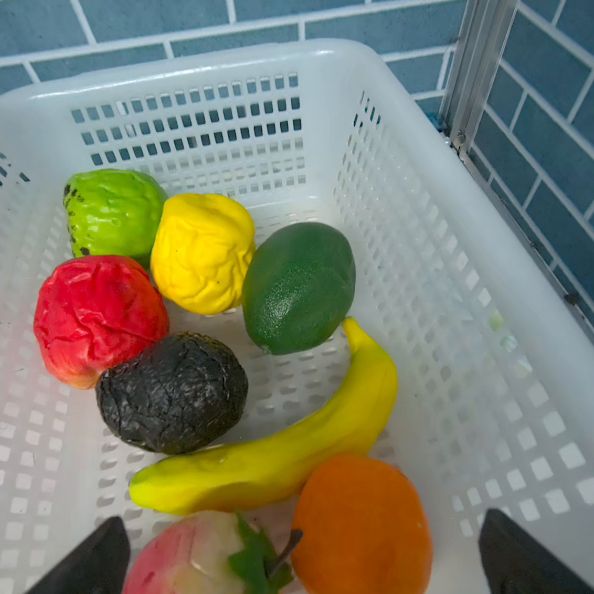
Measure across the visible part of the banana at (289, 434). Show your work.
Actual span ≈ 13.5 cm
Opposite edges: (181, 515), (391, 360)
Span in the image = √((391 - 181)² + (515 - 360)²) = 261 px
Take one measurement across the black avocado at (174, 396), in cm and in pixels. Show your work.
Actual span ≈ 5.4 cm
Opposite edges: (147, 348), (203, 446)
Span in the image = √((203 - 147)² + (446 - 348)²) = 113 px
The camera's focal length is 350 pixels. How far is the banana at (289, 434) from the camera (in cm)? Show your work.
Depth = focal length · actual span / span in the image = 350 · 13.5 / 261 = 18.1 cm
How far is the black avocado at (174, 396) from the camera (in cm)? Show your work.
Depth = focal length · actual span / span in the image = 350 · 5.4 / 113 = 16.7 cm
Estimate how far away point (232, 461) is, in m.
0.174
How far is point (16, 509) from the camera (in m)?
0.166
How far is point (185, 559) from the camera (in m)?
0.131
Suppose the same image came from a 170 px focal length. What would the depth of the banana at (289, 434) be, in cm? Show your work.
Depth = focal length · actual span / span in the image = 170 · 13.5 / 261 = 8.8 cm
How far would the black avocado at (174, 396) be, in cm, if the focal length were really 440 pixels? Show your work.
Depth = focal length · actual span / span in the image = 440 · 5.4 / 113 = 21.0 cm
